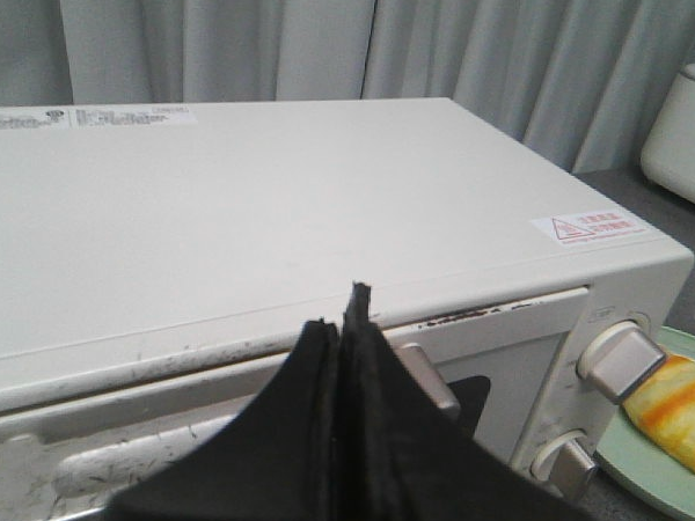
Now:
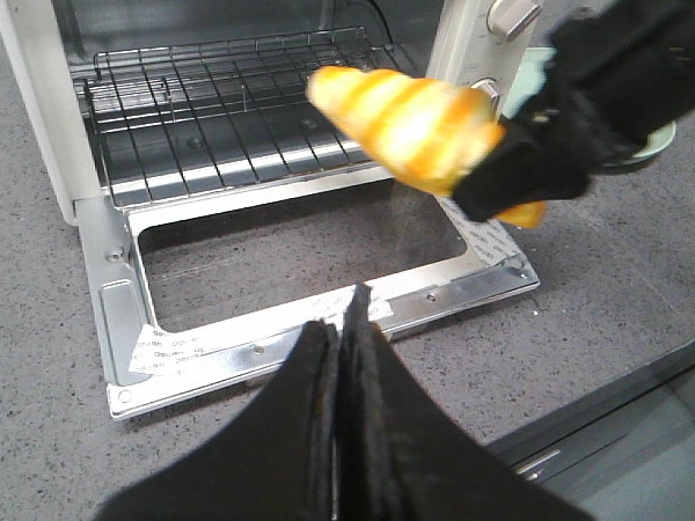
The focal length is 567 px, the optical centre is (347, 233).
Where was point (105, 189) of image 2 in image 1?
out of view
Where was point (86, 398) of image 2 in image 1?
out of view
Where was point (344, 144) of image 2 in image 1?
out of view
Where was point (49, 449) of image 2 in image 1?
out of view
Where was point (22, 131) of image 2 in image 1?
out of view
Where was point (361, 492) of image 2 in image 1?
on the gripper
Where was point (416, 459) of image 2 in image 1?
on the gripper
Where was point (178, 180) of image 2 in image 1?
out of view
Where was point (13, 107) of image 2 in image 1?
out of view
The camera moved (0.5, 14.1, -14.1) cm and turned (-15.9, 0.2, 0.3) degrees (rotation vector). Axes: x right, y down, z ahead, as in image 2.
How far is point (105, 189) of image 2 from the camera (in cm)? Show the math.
Match in image 1: out of view, so can't triangulate
Depth ≈ 39.7 cm
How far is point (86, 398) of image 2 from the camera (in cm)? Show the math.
Match in image 1: out of view, so can't triangulate
Depth ≈ 33.9 cm
